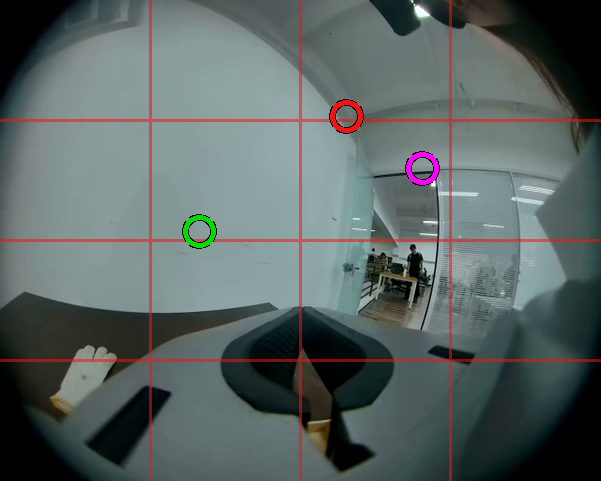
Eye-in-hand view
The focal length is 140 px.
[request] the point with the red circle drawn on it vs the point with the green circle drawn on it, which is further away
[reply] The point with the red circle drawn on it.
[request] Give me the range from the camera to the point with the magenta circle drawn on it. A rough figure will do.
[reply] 166 centimetres.
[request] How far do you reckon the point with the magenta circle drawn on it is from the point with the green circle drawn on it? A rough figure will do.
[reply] 274 centimetres.
